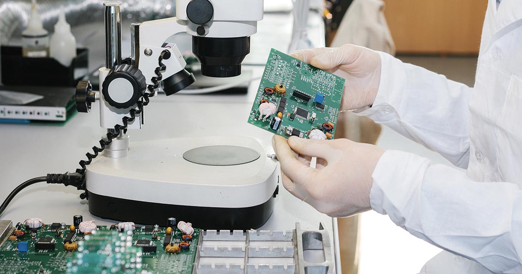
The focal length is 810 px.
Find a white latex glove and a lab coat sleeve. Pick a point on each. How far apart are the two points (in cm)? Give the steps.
White latex glove: at (329, 172), depth ≈ 98.6 cm
Lab coat sleeve: at (423, 108), depth ≈ 119.5 cm
Difference in the image plane ≈ 18.0 cm
Depth difference = 119.5 − 98.6 = 20.9 cm
Total distance = √(difference in the image plane² + depth difference²) = √(18.0² + 20.9²) = 27.6 cm
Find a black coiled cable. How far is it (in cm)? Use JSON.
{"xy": [124, 120], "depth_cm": 106.9}
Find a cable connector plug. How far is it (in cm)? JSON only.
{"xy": [67, 179], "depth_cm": 109.0}
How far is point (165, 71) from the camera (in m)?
1.061
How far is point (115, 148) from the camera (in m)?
1.076
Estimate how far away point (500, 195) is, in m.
0.925
